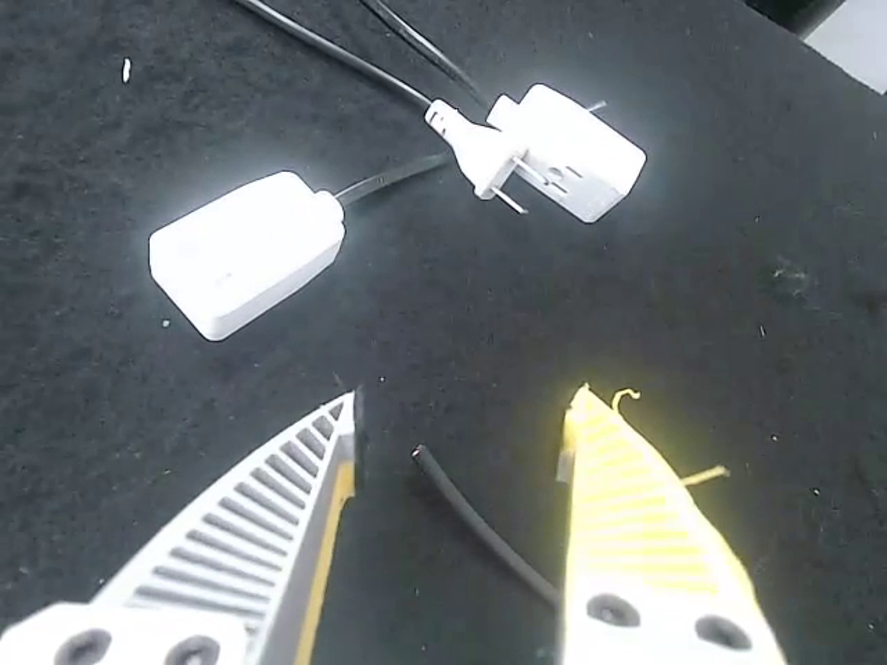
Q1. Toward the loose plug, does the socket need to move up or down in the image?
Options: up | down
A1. up

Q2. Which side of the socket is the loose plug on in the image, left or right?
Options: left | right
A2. right

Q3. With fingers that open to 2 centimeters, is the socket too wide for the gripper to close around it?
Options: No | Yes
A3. Yes

